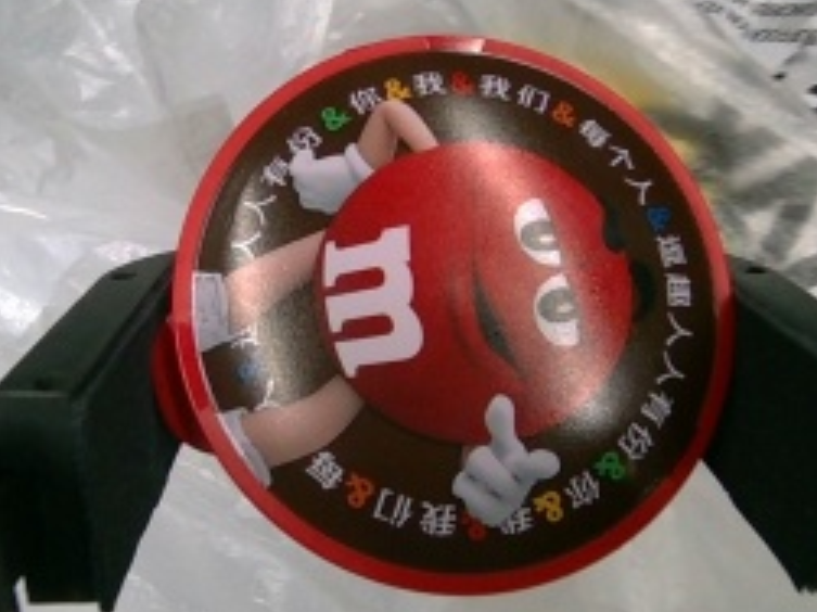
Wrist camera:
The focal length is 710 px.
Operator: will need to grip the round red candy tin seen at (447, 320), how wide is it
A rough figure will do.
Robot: 7 centimeters
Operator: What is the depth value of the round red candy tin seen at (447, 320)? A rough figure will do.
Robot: 8 centimeters
